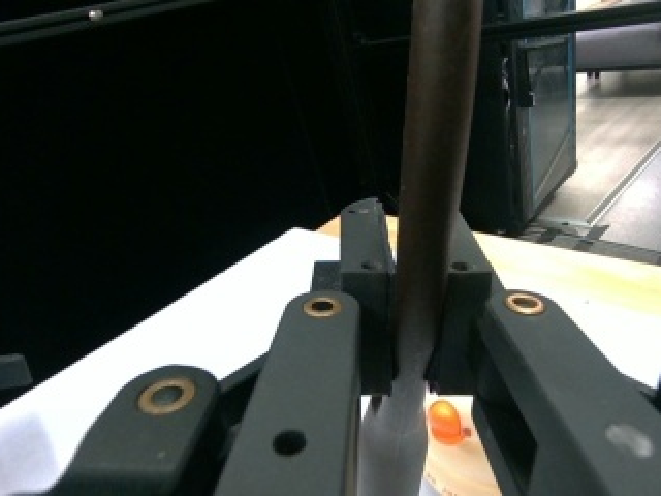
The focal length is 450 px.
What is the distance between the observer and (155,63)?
1088 millimetres

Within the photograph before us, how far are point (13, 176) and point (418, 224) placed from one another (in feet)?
3.71

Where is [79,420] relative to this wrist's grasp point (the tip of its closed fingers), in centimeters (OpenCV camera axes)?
(-23.7, 14.5, 29.9)

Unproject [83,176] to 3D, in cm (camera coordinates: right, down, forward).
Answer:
(-55.3, -16.1, 105.4)

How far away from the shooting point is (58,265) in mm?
1067

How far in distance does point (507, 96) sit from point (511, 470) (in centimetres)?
151.1

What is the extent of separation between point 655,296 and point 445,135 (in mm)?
411

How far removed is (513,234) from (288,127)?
89.6 cm

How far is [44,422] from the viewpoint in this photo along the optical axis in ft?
1.38

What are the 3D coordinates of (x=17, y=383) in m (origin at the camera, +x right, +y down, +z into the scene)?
(-0.245, 0.106, 0.371)

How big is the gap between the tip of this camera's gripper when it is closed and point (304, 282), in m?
0.40

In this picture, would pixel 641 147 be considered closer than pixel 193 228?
No

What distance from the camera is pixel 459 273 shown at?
0.08 m

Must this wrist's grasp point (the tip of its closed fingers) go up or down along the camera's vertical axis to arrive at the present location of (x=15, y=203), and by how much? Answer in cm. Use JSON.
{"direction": "up", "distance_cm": 9.9}

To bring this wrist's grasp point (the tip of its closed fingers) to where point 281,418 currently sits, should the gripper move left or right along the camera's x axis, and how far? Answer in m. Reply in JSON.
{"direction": "left", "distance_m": 0.023}

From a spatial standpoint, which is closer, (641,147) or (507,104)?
(507,104)

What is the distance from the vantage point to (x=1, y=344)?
1024mm

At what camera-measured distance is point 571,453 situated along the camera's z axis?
48mm

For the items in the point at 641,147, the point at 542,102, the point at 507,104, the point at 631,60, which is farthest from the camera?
the point at 631,60

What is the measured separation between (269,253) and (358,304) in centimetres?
52.2

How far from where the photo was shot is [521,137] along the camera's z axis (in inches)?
56.36

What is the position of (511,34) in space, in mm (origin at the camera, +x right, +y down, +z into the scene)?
(425, -502, 1017)

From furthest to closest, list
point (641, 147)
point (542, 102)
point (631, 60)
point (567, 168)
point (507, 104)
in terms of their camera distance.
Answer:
point (631, 60)
point (641, 147)
point (567, 168)
point (542, 102)
point (507, 104)

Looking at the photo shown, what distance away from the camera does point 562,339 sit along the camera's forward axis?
6.4 cm

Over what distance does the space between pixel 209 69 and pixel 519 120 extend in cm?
95.1

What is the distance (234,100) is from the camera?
1.24 m
